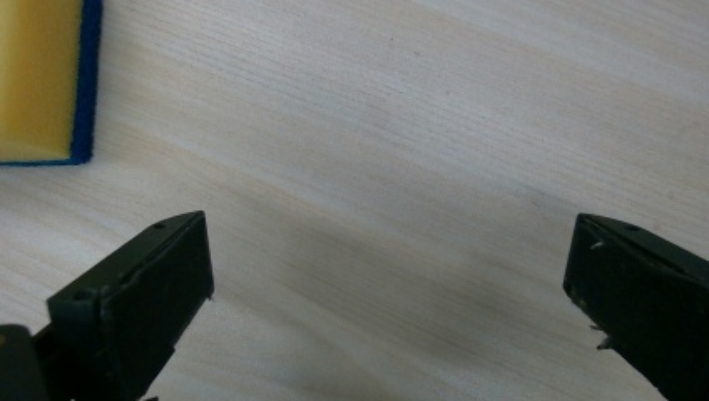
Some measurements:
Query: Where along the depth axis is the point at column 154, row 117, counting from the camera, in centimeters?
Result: 12.9 centimeters.
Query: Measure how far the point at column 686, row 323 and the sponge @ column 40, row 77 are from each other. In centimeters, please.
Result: 17.2 centimeters.
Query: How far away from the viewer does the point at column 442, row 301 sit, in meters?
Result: 0.119 meters.
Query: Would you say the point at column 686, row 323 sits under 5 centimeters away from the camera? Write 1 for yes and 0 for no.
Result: 0
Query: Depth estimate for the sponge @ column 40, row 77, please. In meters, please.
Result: 0.112 meters.
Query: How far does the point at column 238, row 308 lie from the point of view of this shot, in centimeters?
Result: 12.0 centimeters.
